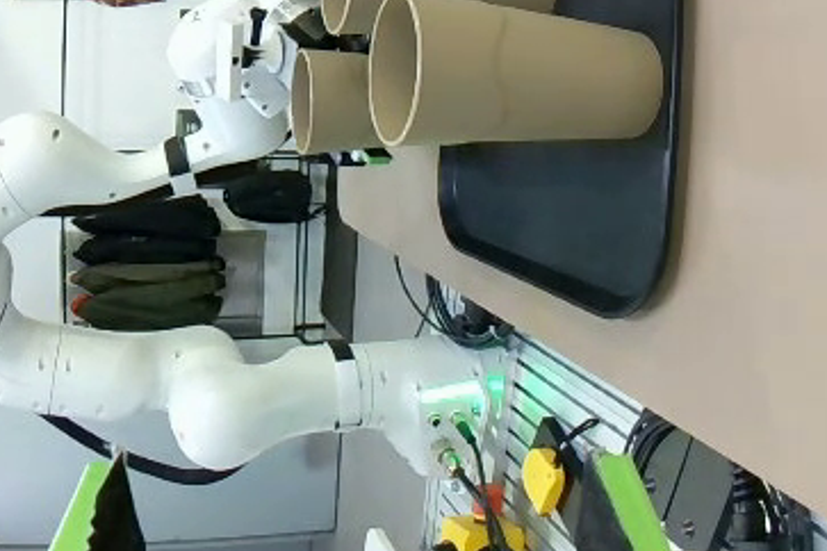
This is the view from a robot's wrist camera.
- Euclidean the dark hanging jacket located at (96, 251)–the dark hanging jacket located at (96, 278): 13.4 cm
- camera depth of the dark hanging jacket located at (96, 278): 391.2 cm
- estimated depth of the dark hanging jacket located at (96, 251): 392.4 cm
